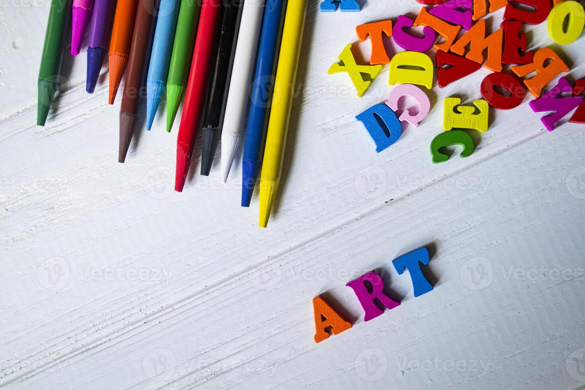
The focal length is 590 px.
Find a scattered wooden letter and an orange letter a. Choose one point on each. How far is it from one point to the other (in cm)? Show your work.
Scattered wooden letter: pixel (355, 70), depth: about 23.3 cm
Orange letter a: pixel (327, 320), depth: about 23.2 cm
Offset across the image: about 9.9 cm
Depth offset = 23.3 - 23.2 = 0.1 cm
Straight-line distance = sqrt(offset across the image^2 + depth offset^2) = sqrt(9.9^2 + 0.1^2) = 9.9 cm
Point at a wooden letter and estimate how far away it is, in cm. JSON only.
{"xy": [481, 45], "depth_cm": 23.1}
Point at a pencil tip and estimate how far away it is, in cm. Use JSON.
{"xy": [116, 73], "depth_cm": 22.8}
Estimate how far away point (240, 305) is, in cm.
23.6
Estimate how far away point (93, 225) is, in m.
0.24
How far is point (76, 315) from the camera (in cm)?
23.8
